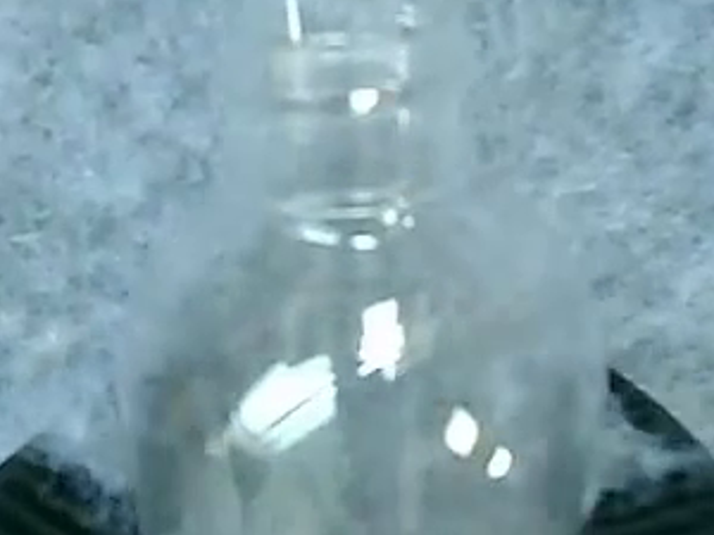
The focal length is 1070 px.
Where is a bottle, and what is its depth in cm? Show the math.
Location: (367, 393)
Endpoints: (132, 393), (603, 393)
Apparent size = 603 - 132 = 471 px
Physical size ≈ 4.8 cm
Depth = focal length * physical size / apparent size = 1070 * 4.8 / 471 = 10.9 cm
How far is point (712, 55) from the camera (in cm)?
10.1
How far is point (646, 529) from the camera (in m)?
0.097
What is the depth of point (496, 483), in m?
0.105
